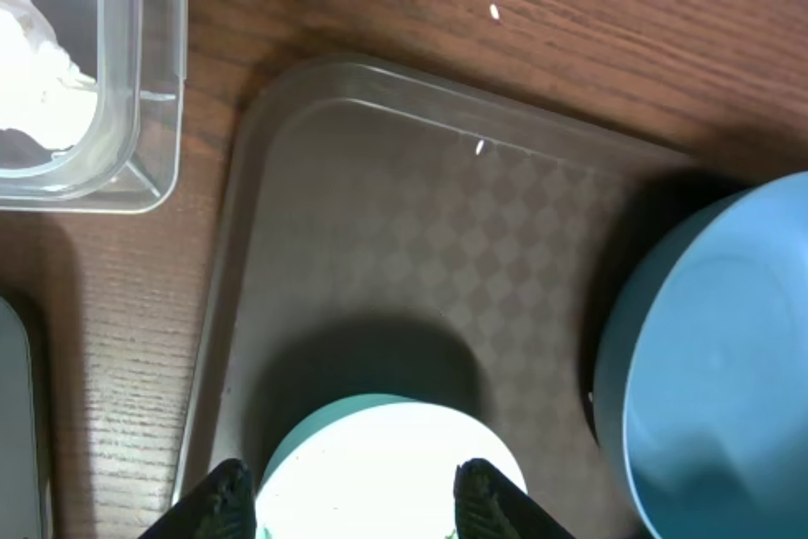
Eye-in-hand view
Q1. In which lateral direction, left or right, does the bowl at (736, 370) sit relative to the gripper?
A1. right

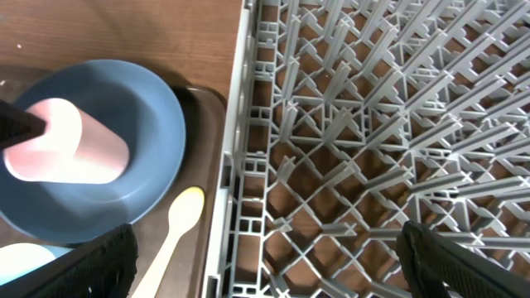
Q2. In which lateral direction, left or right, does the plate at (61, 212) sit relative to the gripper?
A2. left

